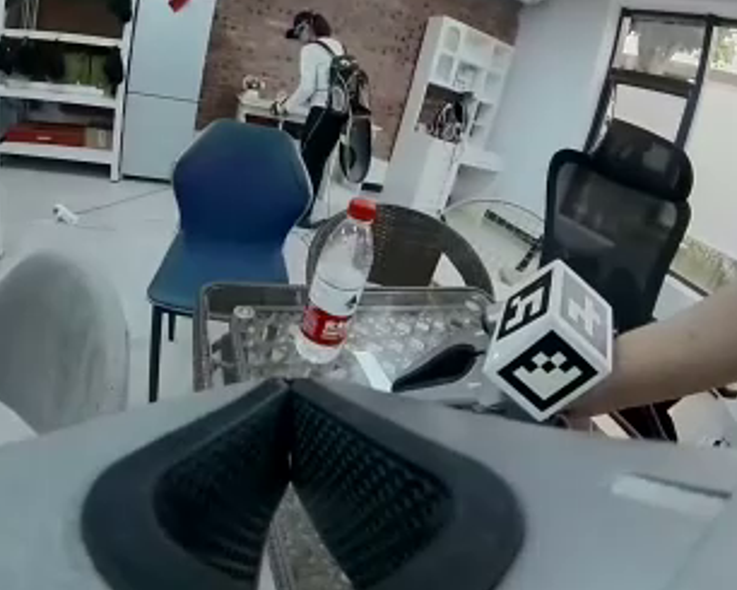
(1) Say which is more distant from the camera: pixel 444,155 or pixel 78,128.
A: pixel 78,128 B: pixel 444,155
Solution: B: pixel 444,155
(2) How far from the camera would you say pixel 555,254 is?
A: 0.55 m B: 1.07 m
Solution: B: 1.07 m
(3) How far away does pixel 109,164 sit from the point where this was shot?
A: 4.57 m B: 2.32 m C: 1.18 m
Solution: B: 2.32 m
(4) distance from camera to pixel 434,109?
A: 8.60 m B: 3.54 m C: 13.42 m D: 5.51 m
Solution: B: 3.54 m
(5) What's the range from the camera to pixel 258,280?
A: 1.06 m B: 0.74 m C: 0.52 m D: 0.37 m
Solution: A: 1.06 m
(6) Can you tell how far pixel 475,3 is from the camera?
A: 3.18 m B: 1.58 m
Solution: A: 3.18 m
